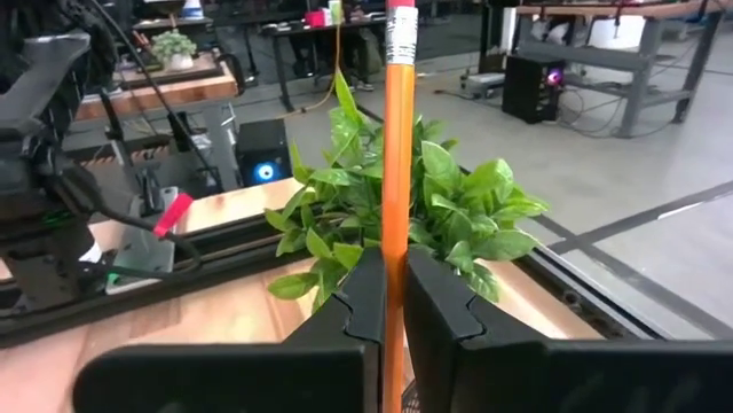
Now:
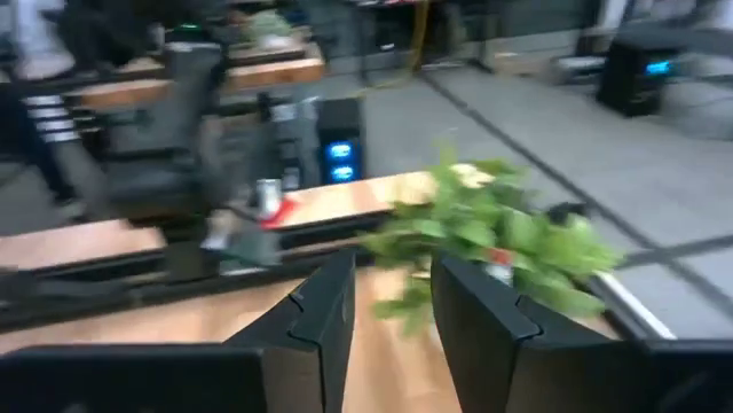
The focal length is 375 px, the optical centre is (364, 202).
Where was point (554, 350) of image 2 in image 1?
on the gripper
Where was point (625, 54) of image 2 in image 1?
[526, 68]
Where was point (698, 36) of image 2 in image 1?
[578, 51]
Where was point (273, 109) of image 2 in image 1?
[190, 138]
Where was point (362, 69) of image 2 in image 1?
[283, 95]
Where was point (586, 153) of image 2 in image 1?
[501, 158]
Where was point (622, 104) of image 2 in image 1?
[523, 113]
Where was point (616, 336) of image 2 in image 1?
[551, 296]
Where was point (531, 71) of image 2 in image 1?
[444, 88]
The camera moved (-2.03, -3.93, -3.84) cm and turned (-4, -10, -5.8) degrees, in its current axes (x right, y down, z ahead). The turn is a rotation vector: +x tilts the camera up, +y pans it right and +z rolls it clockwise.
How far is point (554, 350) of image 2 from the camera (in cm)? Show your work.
Match in image 1: it moves with the camera, so can't triangulate
Depth by eye ≈ 5.5 cm
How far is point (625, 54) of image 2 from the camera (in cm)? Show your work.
Match in image 1: (526, 68)
Lens distortion: small
Corrected for the turn = (526, 68) rotated by (4, 10, 5.8) degrees = (634, 45)
Disparity in x = 634 - 625 = 9 px, too small to triangulate
Depth by eye ≈ 264.2 cm
